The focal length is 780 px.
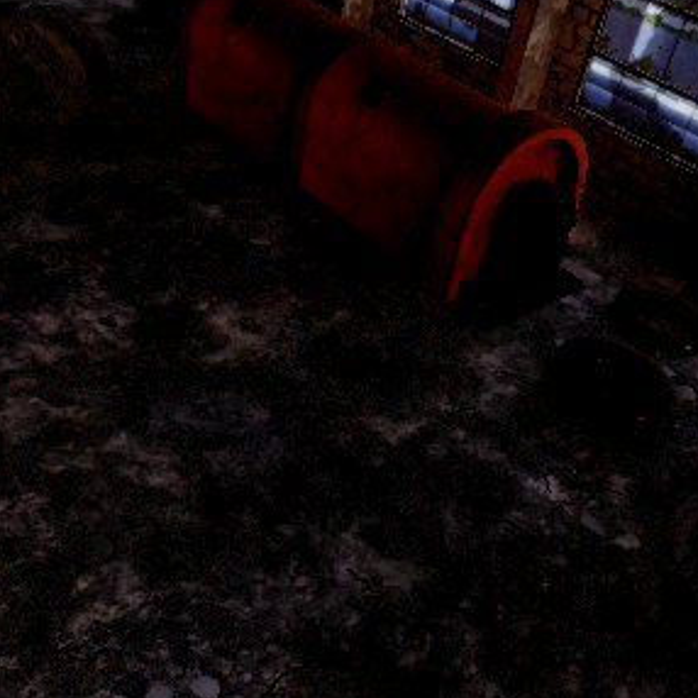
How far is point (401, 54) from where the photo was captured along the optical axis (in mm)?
10732

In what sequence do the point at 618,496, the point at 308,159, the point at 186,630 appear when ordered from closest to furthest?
the point at 186,630 < the point at 618,496 < the point at 308,159

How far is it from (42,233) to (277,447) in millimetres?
4288

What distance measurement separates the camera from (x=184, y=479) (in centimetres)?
712

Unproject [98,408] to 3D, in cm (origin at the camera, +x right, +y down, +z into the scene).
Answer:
(-220, 52, 765)

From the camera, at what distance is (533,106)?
1327cm

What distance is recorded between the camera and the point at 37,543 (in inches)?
253

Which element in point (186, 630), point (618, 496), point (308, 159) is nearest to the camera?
point (186, 630)

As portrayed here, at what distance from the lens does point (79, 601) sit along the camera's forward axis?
611 centimetres

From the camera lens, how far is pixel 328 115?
10.7m

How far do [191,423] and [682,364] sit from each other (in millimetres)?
6229

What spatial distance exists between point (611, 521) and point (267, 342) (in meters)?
4.13

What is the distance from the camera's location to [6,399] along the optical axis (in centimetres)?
757

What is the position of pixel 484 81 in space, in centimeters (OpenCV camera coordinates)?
(256, -498, 1410)

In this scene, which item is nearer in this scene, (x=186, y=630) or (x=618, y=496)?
(x=186, y=630)

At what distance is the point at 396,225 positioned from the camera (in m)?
10.3

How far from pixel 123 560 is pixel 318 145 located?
21.4ft

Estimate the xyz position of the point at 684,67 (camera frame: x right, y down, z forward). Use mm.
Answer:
(11368, -9572, 24573)

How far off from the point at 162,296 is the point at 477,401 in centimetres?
378

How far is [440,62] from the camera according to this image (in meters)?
14.8

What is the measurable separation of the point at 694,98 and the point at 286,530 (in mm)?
8988

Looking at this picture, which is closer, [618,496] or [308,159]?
[618,496]
